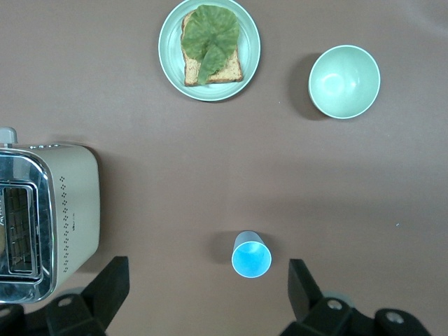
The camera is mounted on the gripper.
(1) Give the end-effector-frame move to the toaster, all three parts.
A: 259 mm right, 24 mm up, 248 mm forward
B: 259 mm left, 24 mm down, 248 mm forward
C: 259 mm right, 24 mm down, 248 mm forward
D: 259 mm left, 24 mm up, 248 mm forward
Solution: D: 259 mm left, 24 mm up, 248 mm forward
